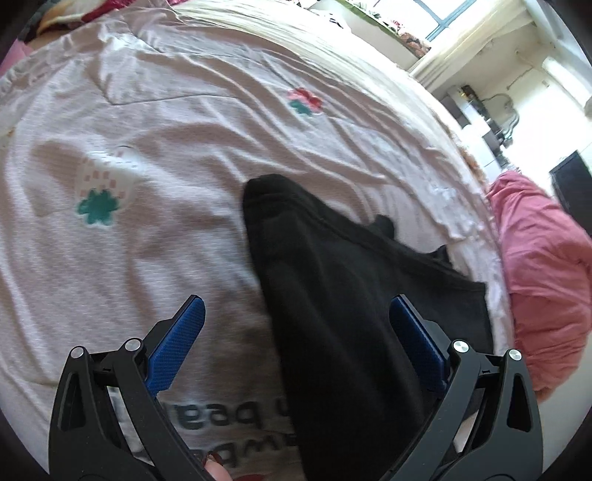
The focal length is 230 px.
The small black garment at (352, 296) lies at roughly 14.8 cm from the camera.
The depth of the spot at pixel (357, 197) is 23.4 cm.
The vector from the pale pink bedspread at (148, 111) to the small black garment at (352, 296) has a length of 23.4 cm.
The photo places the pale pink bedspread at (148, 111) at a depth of 15.5 cm.
